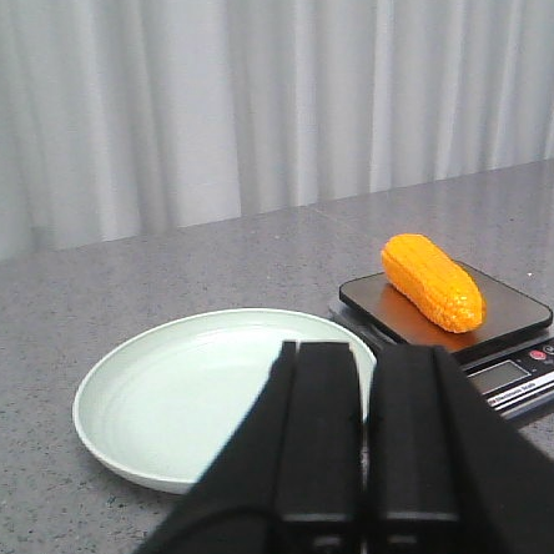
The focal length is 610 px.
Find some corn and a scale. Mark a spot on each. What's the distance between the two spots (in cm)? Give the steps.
Corn: at (421, 270), depth: about 48.3 cm
Scale: at (523, 359), depth: about 45.1 cm
Difference in the image plane: about 9.7 cm
Depth difference = 48.3 - 45.1 = 3.2 cm
Total distance = sqrt(difference in the image plane^2 + depth difference^2) = sqrt(9.7^2 + 3.2^2) = 10.2 cm
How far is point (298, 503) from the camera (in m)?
0.07
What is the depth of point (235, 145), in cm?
78.7
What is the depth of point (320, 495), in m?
0.07
